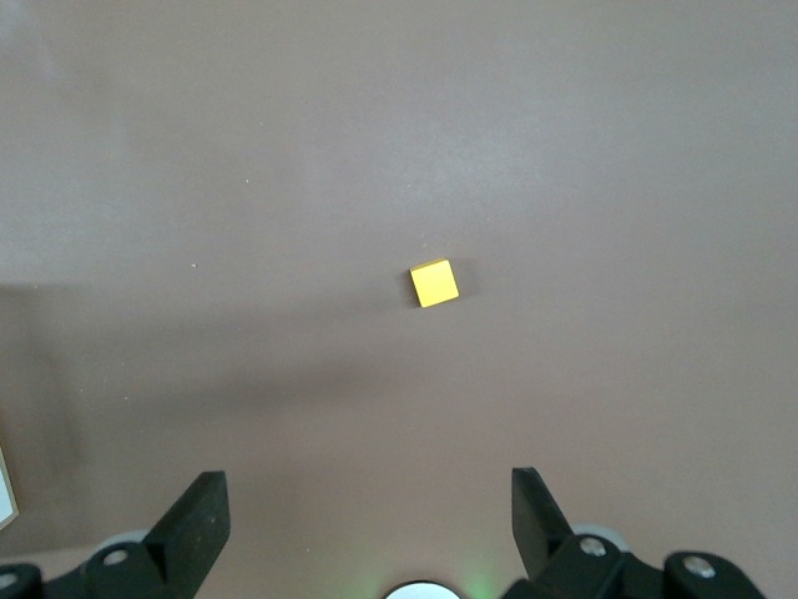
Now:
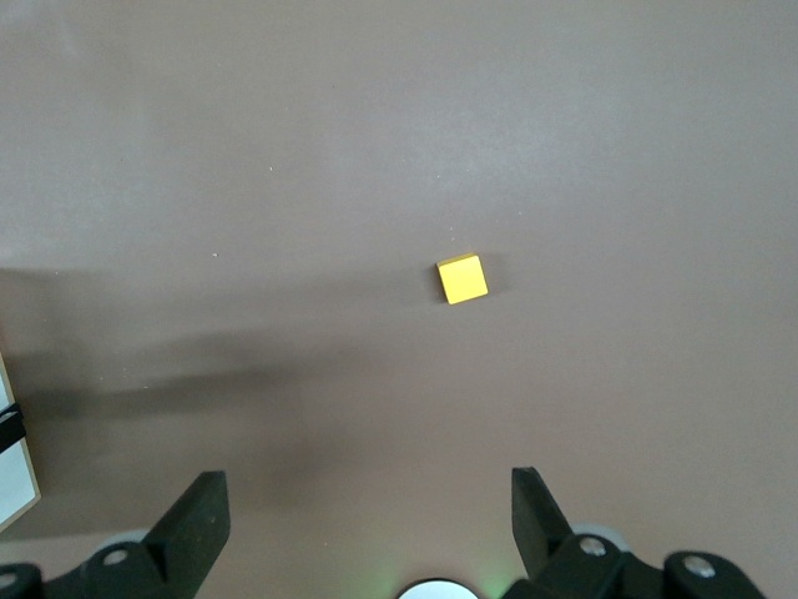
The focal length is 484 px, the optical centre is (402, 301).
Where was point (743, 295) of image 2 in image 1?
[703, 292]
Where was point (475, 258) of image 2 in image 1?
[446, 263]
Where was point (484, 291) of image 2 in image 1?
[455, 294]
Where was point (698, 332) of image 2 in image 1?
[663, 329]
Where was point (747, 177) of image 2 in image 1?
[701, 181]
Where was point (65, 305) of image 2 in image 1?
[44, 318]
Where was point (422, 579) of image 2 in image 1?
[406, 582]
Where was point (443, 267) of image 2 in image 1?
[415, 272]
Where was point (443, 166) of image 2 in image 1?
[413, 176]
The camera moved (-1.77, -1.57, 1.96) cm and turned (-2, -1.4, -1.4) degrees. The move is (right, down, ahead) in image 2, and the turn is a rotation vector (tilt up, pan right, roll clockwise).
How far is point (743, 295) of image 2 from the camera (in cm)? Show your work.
Match in image 1: (703, 292)
Lens distortion: small
Corrected for the turn = (703, 292) rotated by (2, 1.4, 1.4) degrees = (720, 282)
Disparity in x = 720 - 743 = -23 px
Pixels from centre = 720 - 402 = 318 px
Depth = (focal length * move right - pixels from centre * move ahead) / disparity = (484 * (-1.77) - 318 * 1.96) / (-23) = (-856.68 - 623.28) / (-23) = -1479.96 / (-23) = 64.3 cm
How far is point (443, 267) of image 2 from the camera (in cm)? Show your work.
Match in image 1: (415, 272)
Lens distortion: small
Corrected for the turn = (415, 272) rotated by (2, 1.4, 1.4) degrees = (428, 255)
Disparity in x = 428 - 443 = -15 px
Pixels from centre = 428 - 402 = 26 px
Depth = (focal length * move right - pixels from centre * move ahead) / disparity = (484 * (-1.77) - 26 * 1.96) / (-15) = (-856.68 - 50.96) / (-15) = -907.64 / (-15) = 60.5 cm
